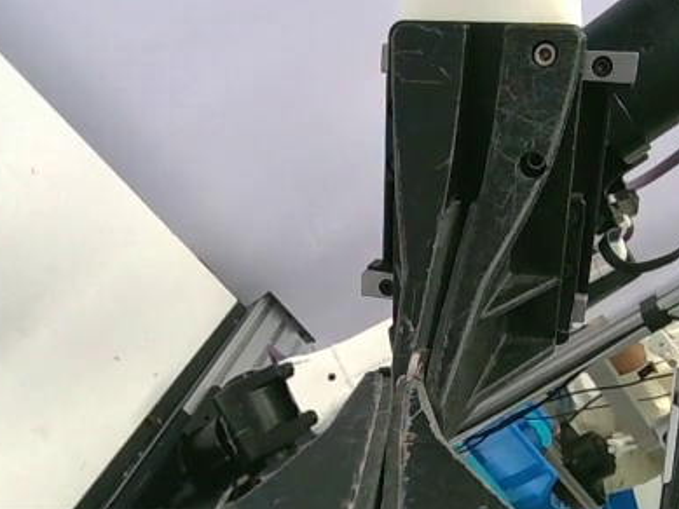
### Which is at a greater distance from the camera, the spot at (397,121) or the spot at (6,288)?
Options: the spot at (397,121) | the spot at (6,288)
the spot at (6,288)

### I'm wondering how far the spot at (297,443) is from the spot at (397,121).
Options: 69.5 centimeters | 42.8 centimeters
42.8 centimeters

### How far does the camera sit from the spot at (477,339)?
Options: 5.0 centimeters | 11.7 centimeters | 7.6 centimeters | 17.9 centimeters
17.9 centimeters

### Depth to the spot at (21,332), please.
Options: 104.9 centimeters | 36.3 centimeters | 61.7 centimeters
61.7 centimeters

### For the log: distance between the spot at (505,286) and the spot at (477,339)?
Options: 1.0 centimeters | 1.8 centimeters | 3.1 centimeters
3.1 centimeters

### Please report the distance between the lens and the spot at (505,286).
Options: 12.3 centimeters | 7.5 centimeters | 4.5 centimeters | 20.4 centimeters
20.4 centimeters

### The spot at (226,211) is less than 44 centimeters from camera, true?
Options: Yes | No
No

